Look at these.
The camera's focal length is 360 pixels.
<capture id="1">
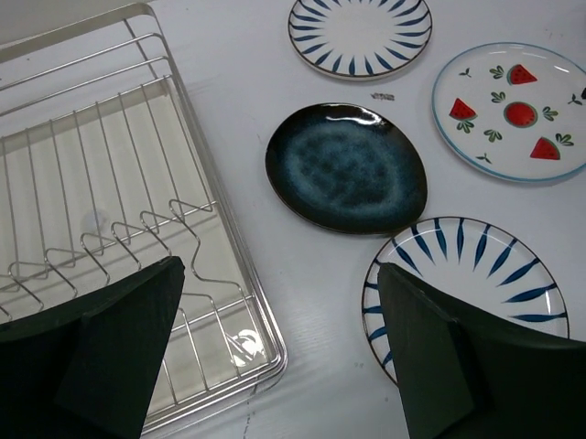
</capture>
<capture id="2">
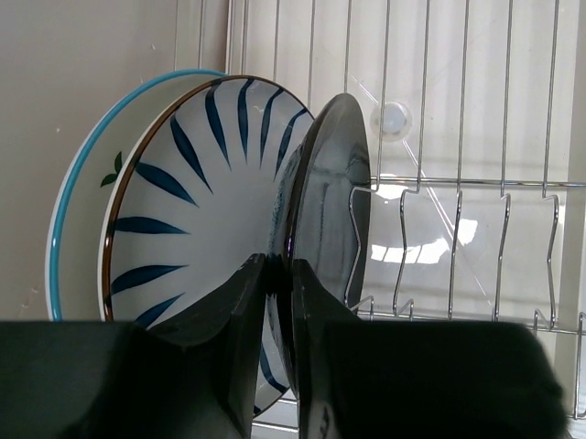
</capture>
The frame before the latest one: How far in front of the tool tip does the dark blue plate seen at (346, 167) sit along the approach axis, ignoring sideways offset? 0.249 meters
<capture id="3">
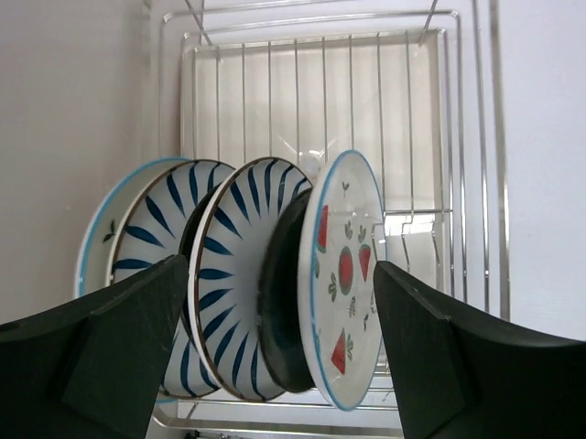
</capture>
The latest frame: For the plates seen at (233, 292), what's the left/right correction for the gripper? 0.039 meters to the left
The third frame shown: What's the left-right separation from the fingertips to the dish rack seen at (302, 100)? 0.015 meters to the right
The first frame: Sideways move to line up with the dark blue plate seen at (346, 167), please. 0.069 meters to the right
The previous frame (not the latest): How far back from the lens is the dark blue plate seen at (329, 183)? 0.195 meters
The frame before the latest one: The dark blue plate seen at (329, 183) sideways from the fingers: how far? 0.026 meters to the right
